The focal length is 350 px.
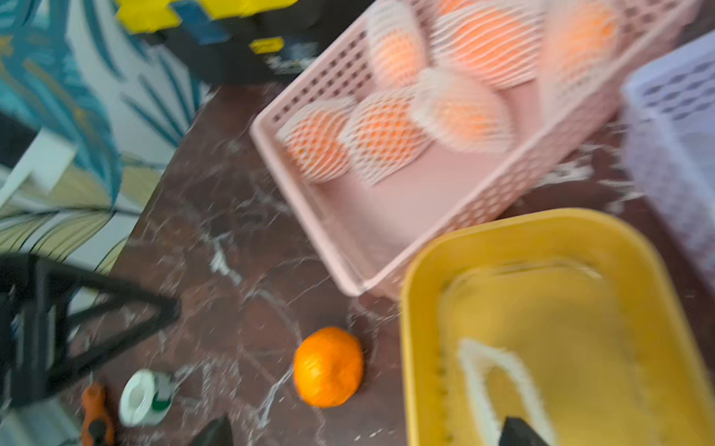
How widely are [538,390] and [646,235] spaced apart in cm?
14.3

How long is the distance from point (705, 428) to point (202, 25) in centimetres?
59.5

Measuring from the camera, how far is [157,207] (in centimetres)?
57.9

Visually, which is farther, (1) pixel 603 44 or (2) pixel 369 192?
(2) pixel 369 192

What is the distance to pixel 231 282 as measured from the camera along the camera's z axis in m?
0.442

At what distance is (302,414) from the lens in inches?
13.12

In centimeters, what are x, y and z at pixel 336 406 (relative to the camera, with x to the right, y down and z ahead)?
(-1.8, 15.1, 29.9)

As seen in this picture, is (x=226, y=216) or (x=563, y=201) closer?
(x=563, y=201)

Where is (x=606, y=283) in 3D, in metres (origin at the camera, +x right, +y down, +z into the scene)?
(0.191, 0.044, 0.262)

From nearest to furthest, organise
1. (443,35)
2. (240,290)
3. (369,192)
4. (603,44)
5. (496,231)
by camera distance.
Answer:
(496,231), (603,44), (443,35), (369,192), (240,290)

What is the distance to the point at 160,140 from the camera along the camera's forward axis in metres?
0.669

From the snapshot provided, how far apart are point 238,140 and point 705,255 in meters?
0.551

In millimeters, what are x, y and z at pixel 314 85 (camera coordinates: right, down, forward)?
(-51, -150, 417)

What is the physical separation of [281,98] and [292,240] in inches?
6.12

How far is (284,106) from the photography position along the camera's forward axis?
41.1 centimetres

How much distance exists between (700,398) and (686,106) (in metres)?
0.202

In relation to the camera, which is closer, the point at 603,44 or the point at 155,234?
the point at 603,44

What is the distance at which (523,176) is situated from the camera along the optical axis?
0.296m

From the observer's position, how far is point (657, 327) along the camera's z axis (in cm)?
20.9

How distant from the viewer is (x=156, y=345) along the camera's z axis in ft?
1.494

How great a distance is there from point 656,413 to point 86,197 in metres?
0.762

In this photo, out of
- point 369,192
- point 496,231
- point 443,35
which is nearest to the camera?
point 496,231

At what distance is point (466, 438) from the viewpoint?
0.264 metres
